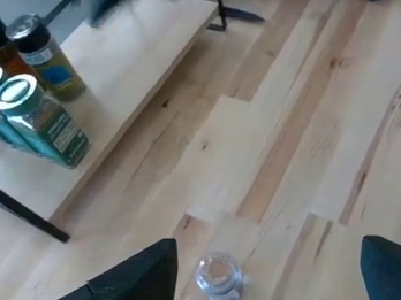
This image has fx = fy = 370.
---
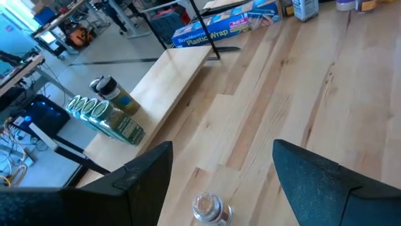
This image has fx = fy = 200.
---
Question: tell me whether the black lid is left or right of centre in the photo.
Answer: left

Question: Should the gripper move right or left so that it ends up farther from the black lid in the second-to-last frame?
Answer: right

